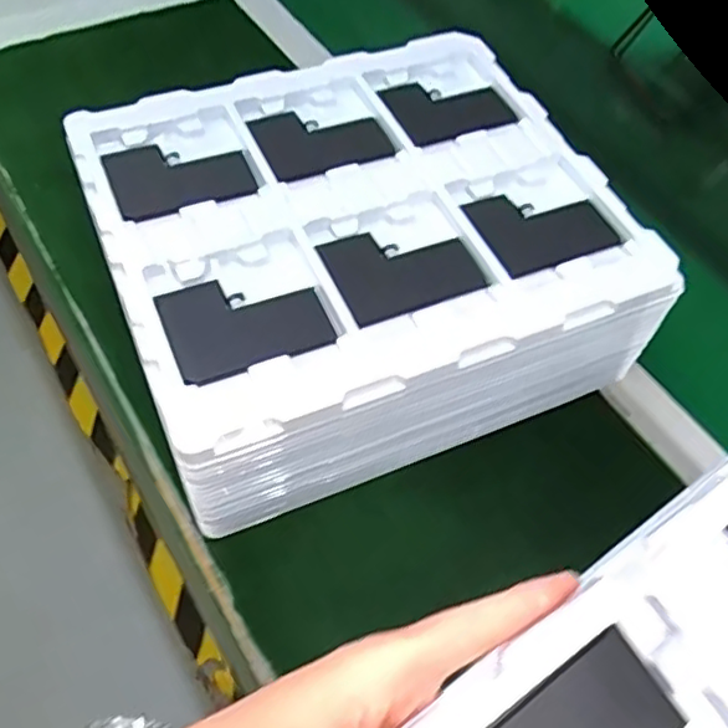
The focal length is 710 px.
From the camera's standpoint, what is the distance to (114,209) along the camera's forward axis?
449mm

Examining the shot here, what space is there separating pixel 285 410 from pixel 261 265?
10.9 centimetres

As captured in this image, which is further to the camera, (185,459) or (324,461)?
(324,461)

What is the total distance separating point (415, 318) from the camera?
41.3 centimetres

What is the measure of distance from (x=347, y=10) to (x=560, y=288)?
1071mm

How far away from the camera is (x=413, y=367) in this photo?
15.20 inches

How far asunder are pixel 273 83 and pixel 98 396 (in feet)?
3.037

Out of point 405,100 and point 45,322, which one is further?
point 45,322

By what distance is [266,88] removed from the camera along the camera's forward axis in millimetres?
516

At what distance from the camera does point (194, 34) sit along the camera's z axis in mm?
759

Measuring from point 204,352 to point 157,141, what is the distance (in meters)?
0.184

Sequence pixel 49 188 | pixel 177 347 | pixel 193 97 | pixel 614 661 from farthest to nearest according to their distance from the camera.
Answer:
pixel 49 188, pixel 193 97, pixel 177 347, pixel 614 661

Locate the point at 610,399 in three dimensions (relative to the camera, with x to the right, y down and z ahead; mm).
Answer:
(176, 25, 509)

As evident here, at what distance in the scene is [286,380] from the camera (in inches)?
14.99

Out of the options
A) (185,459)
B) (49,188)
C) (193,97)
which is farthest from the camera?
(49,188)

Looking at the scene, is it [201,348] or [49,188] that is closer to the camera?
[201,348]

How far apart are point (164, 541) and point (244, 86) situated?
33.46 inches

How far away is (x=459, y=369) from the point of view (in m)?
0.398

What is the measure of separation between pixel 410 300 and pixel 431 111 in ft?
0.614

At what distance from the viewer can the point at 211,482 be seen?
377 mm

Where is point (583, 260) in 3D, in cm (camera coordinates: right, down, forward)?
(13.8, -6.5, 44.8)

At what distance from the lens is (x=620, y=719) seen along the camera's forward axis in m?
0.248

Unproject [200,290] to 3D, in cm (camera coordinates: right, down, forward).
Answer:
(-9.5, -4.3, 41.6)
